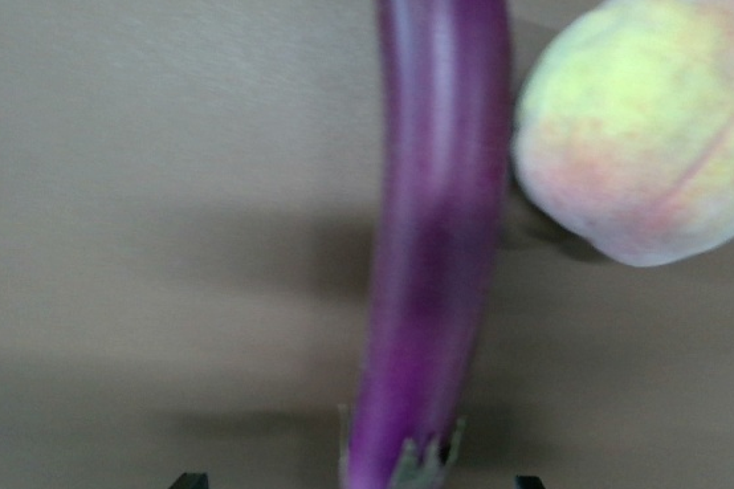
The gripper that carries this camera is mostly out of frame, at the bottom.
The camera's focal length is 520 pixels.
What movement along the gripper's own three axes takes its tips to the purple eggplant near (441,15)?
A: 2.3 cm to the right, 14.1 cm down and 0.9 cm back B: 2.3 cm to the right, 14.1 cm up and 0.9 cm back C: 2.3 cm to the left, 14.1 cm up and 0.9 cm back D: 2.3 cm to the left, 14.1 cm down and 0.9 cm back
B
